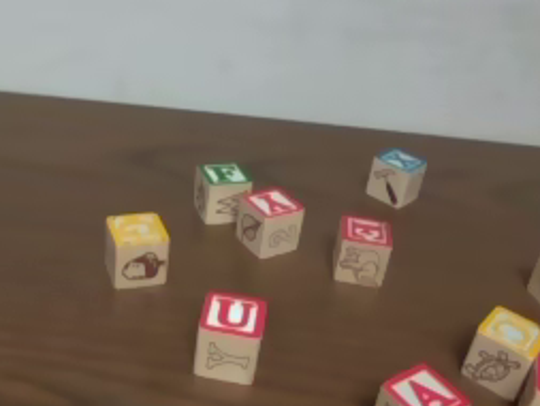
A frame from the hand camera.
From the viewpoint of this photo, the spot at pixel (82,336) is 0.347 m away.
The estimated depth of the spot at pixel (214,306) from the camera is 0.335 m.
The spot at pixel (105,360) appears at a camera distance of 0.335 m.
Going straight from the spot at pixel (105,360) to the spot at pixel (436,304) covers 0.198 m.
